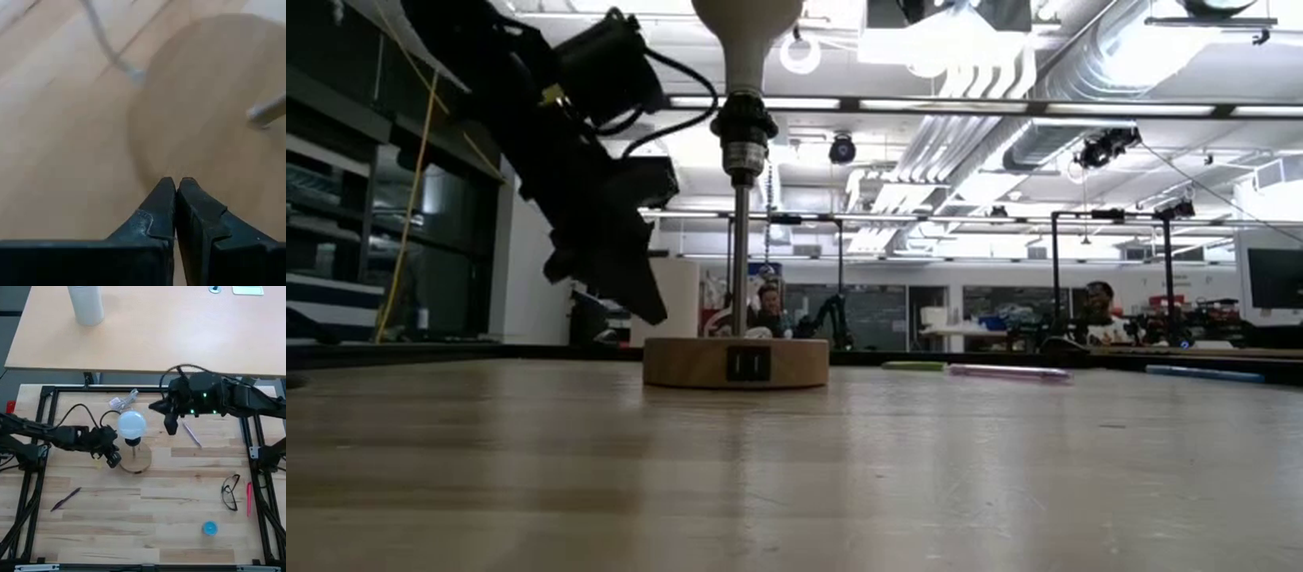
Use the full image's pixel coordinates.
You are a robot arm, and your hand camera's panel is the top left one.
| range the wooden disc at [159, 151] to the spot at [275, 56] | 11.9 centimetres |
| sensor-to-spot at [78, 44] distance | 16.9 centimetres |
| the spot at [172, 133] camera range | 16.3 centimetres |
| camera depth of the spot at [3, 179] | 14.1 centimetres |
